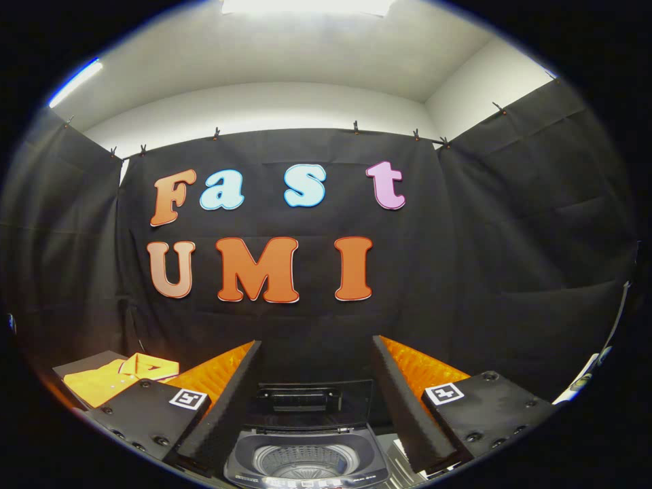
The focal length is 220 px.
- From the viewpoint of this shot, is point column 332, row 161 under 50 cm away?
- No
- What is the distance between the camera and point column 299, row 394?
- Around 40.9 cm
- what's the real distance point column 260, row 112 to point column 303, row 109
- Around 45.1 cm
- Estimate the distance from the camera to point column 378, row 297.
- Around 94.1 cm
- Is the separation between point column 233, row 177 and the camera under 80 cm?
- No
